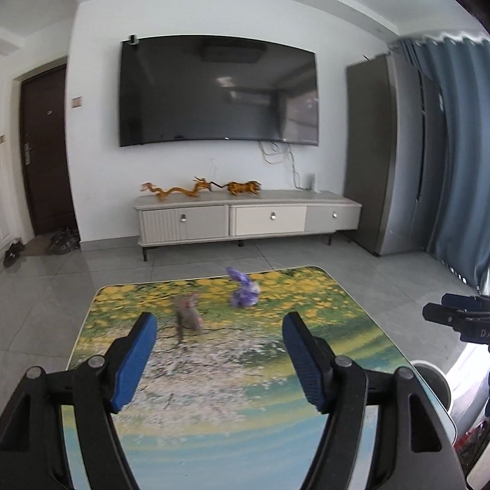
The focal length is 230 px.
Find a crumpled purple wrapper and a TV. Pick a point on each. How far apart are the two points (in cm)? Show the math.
Crumpled purple wrapper: pixel (243, 290), depth ≈ 45.3 cm
TV: pixel (219, 91), depth ≈ 136.8 cm
Gap in the image plane ≈ 124.7 cm
Depth gap = 136.8 − 45.3 = 91.5 cm
Total distance = √(gap in the image plane² + depth gap²) = √(124.7² + 91.5²) = 154.7 cm
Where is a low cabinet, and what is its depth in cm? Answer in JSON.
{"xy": [246, 219], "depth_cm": 160.0}
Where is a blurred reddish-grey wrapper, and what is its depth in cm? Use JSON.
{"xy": [188, 315], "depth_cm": 40.8}
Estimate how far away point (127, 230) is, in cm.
177.1
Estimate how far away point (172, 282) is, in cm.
55.5
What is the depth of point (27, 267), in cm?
151.1
